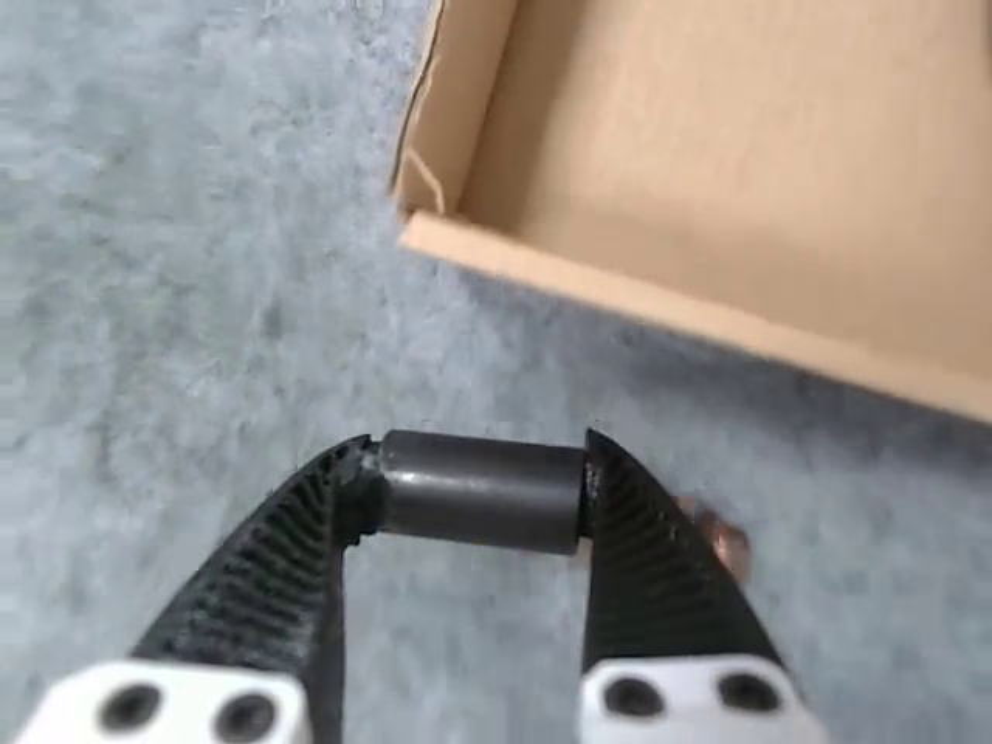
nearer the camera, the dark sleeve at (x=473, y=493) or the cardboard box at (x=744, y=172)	dark sleeve
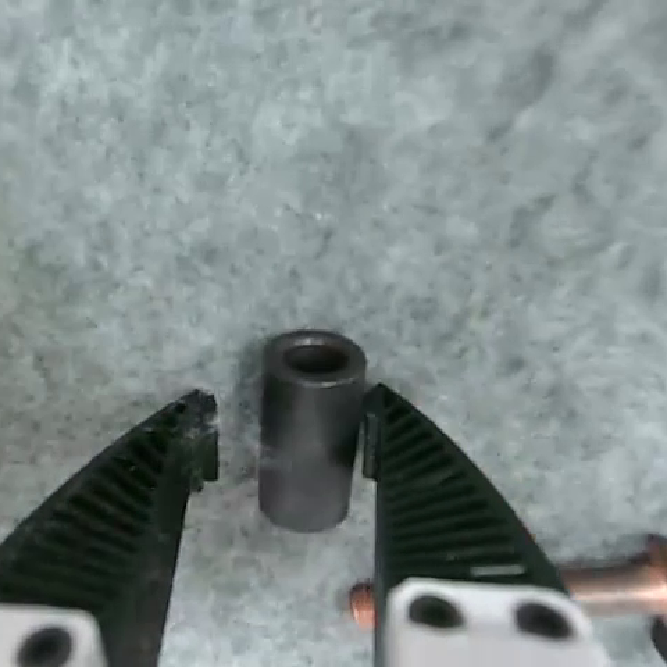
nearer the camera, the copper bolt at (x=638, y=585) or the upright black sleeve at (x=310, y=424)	upright black sleeve
